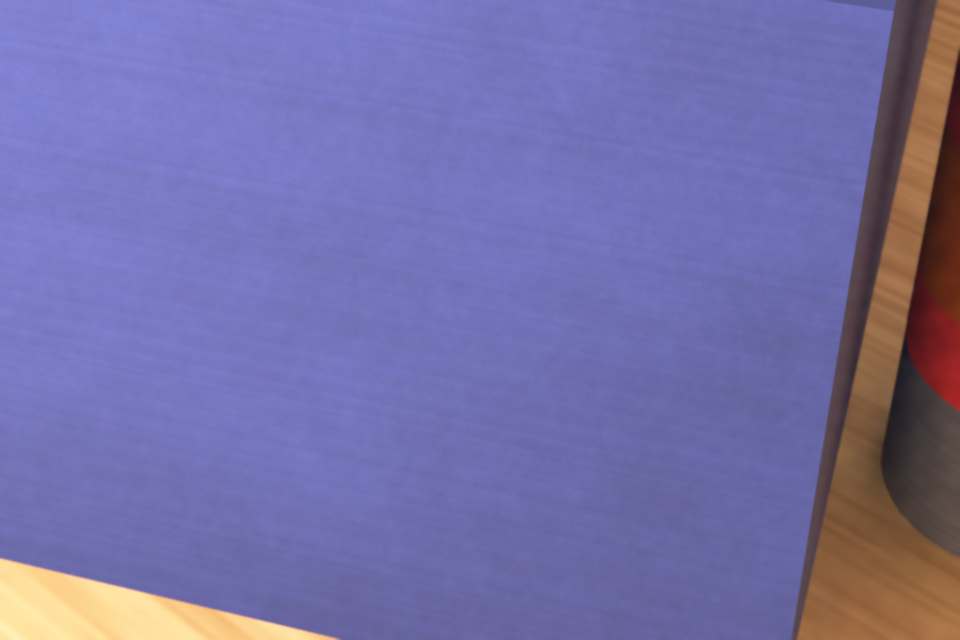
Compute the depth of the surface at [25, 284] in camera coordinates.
Roughly 0.348 meters.
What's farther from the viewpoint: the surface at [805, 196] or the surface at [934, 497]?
It's the surface at [934, 497].
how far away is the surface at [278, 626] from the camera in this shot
The camera is 0.394 meters from the surface at [278, 626].
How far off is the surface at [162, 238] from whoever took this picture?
The camera is 0.330 meters from the surface at [162, 238].
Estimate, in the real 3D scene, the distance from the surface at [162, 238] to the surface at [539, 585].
I get 0.100 meters.
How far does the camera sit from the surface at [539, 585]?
0.361 meters, roughly.
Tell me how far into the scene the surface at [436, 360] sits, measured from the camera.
Estimated at 0.329 meters.
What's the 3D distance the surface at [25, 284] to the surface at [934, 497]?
Best guess: 0.197 meters.
